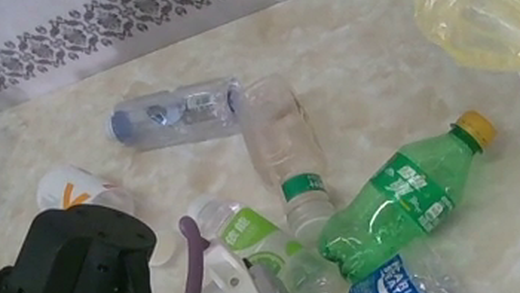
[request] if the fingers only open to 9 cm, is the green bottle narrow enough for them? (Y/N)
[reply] Y
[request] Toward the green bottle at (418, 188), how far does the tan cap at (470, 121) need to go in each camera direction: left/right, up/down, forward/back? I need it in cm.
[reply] left: 4.3 cm / down: 5.0 cm / back: 1.4 cm
